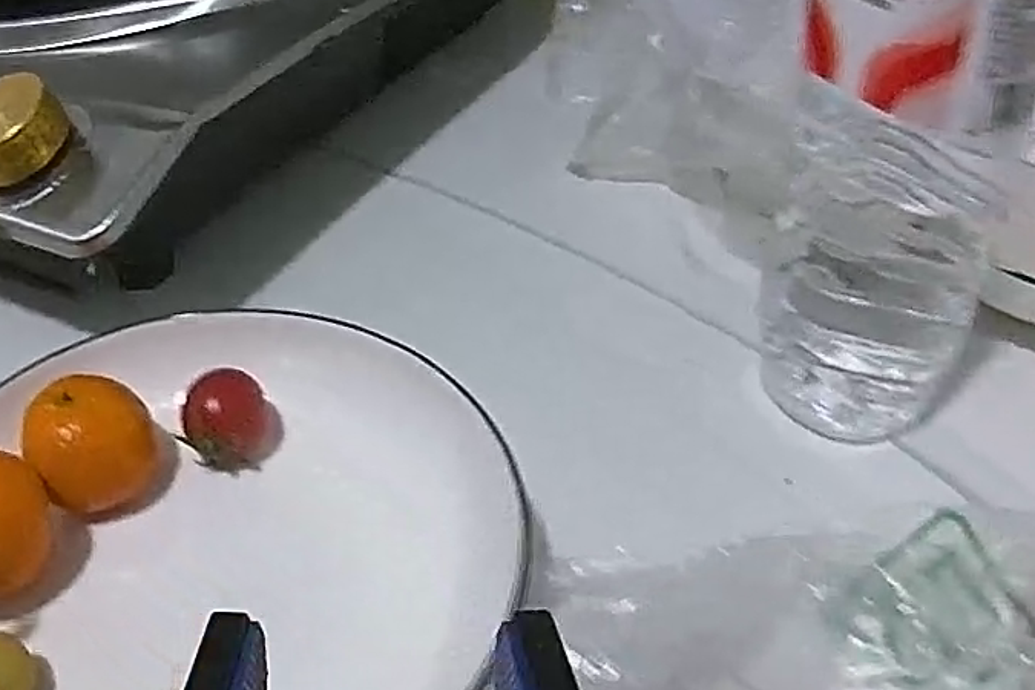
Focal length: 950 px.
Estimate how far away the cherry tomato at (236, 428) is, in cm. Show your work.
Physical span ≈ 3.1 cm
Opposite edges: (194, 380), (263, 459)
Span in pixels = √((263 - 194)² + (459 - 380)²) = 105 px
Distance = focal length × physical span / span in pixels = 950 × 3.1 / 105 = 28.0 cm
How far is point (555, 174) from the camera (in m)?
0.40
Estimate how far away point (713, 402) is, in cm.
29.0
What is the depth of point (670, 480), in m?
0.27
